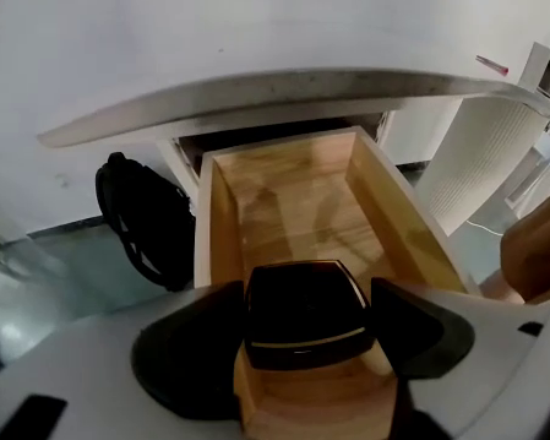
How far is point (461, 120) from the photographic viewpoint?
0.30m

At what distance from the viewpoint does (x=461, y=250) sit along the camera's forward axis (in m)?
0.60

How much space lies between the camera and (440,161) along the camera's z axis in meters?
0.42

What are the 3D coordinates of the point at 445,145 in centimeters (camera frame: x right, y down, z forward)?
(51.9, -21.8, 38.8)

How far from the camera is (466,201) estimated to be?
0.40 metres

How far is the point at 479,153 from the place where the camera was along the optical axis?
0.29 meters

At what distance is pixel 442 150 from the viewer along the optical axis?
405 mm

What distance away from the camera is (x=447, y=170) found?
1.329 ft

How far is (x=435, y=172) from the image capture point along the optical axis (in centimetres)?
45.7

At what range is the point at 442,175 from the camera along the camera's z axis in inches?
16.95
